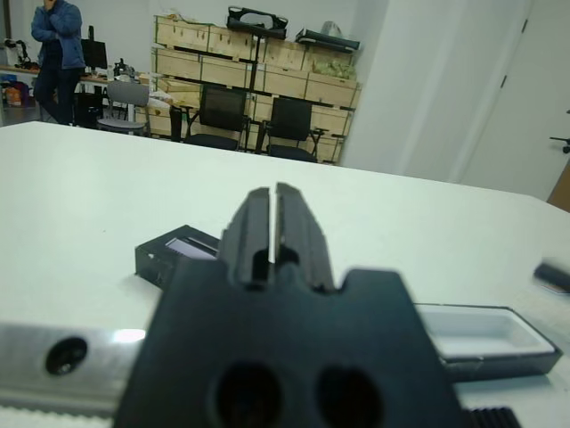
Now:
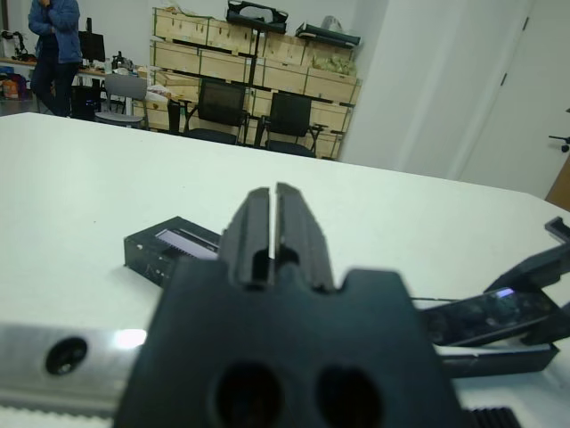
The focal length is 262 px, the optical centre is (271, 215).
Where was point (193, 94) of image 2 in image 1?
[195, 100]
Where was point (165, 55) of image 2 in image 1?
[166, 62]
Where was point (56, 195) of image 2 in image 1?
[65, 204]
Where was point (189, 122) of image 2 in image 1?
[191, 128]
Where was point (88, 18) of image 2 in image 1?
[90, 26]
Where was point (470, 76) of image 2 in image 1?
[470, 78]
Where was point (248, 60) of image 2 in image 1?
[249, 65]
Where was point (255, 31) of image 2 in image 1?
[255, 37]
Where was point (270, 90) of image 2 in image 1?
[271, 95]
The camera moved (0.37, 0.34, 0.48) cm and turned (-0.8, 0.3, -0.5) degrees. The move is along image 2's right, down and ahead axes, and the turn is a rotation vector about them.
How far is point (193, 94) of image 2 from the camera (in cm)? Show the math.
Same point in image 1: (195, 100)
Lens distortion: small
Without the rotation = (195, 100) rotated by (0.8, -0.3, 0.5) degrees = (194, 95)
Disparity in x = 194 − 193 = 1 px, too small to triangulate
Depth by eye ≈ 255.1 cm
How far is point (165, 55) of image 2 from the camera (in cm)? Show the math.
Same point in image 1: (166, 62)
Lens distortion: small
Without the rotation = (166, 62) rotated by (0.8, -0.3, 0.5) degrees = (165, 56)
Disparity in y = 56 − 55 = 1 px, too small to triangulate
Depth by eye ≈ 251.0 cm
